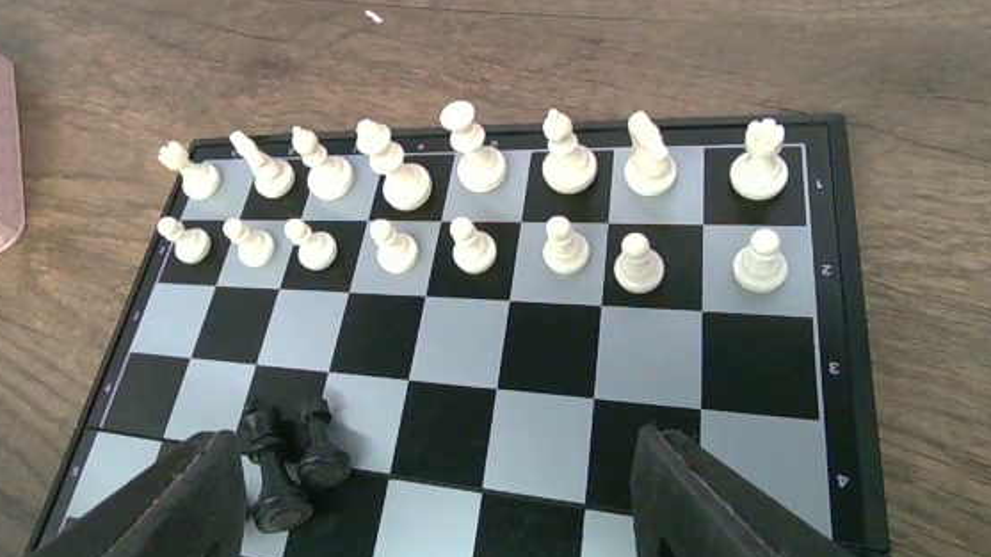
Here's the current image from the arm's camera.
Is the black-and-grey checked chessboard at (x=493, y=394) less than 13 inches from where the fingers end? Return a boolean.
=> true
